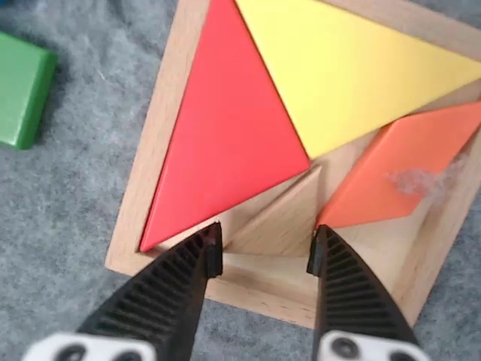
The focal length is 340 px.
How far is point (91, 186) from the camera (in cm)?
13.1
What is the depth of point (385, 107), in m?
0.12
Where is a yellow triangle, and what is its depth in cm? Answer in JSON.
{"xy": [346, 68], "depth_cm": 11.5}
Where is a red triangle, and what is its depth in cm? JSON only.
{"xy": [225, 144], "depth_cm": 11.9}
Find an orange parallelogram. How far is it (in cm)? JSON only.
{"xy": [398, 162], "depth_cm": 12.4}
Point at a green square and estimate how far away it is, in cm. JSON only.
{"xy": [23, 98], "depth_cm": 11.5}
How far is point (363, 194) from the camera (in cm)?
12.7
